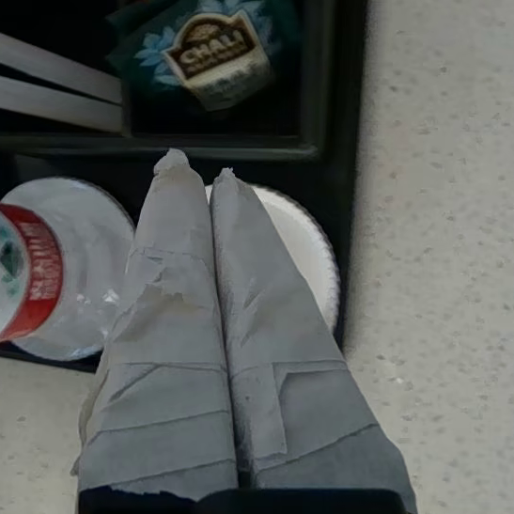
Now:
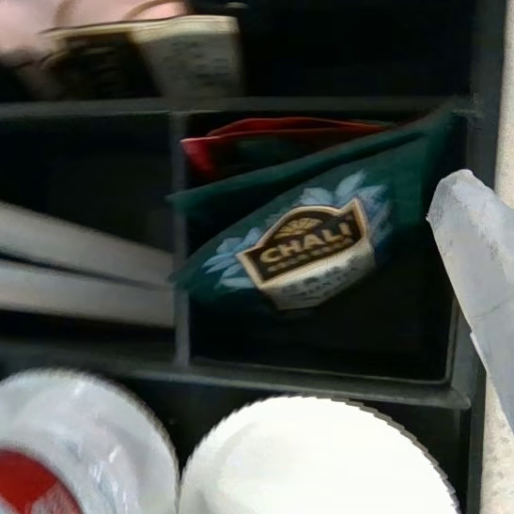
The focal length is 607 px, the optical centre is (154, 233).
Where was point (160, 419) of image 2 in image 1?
[126, 216]
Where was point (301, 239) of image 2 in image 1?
[208, 43]
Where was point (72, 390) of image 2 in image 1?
[64, 188]
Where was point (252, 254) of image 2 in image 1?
[173, 54]
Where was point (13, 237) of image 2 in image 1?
[15, 61]
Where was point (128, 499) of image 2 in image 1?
[97, 265]
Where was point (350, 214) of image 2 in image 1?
[239, 23]
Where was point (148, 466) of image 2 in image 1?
[113, 243]
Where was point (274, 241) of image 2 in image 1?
[188, 43]
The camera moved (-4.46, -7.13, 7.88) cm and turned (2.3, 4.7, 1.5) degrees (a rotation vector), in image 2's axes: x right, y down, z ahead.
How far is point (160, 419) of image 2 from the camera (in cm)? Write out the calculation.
In image 1: (126, 216)
Lens distortion: small
Without the rotation = (126, 216) rotated by (-2.3, -4.7, -1.5) degrees = (76, 242)
Parallax in y = 242 - 419 = -177 px
Pixels from centre = 242 - 233 = 9 px
Depth = (focal length * move down - pixels from centre * move ahead) / parallax = (607 * (-7.13) - 9 * 7.88) / (-177) = (-4327.91 - 70.92) / (-177) = -4398.83 / (-177) = 24.9 cm
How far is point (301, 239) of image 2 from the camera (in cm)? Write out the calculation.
In image 1: (208, 43)
Lens distortion: small
Without the rotation = (208, 43) rotated by (-2.3, -4.7, -1.5) degrees = (153, 69)
Parallax in y = 69 - 239 = -170 px
Pixels from centre = 69 - 233 = -164 px
Depth = (focal length * move down - pixels from centre * move ahead) / parallax = (607 * (-7.13) - (-164) * 7.88) / (-170) = (-4327.91 - (-1292.32)) / (-170) = -3035.59 / (-170) = 17.9 cm
